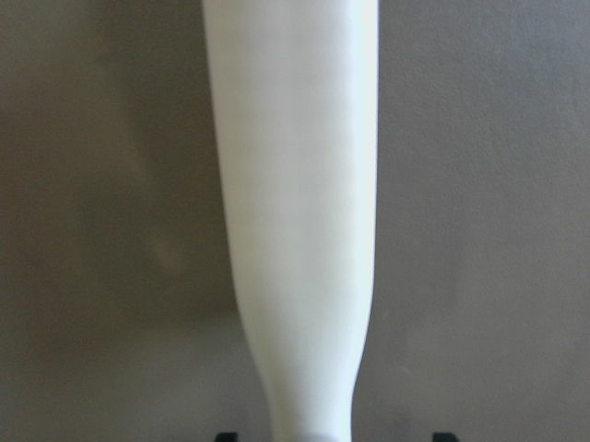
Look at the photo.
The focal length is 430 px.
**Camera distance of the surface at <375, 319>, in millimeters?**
184 millimeters.

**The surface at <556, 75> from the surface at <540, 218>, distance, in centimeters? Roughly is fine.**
Just about 5 centimeters.

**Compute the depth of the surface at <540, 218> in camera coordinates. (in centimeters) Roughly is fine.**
About 17 centimeters.

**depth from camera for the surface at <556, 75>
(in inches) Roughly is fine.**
Maybe 6 inches.

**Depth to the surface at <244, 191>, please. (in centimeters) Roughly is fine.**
Roughly 11 centimeters.

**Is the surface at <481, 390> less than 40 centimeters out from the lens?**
yes

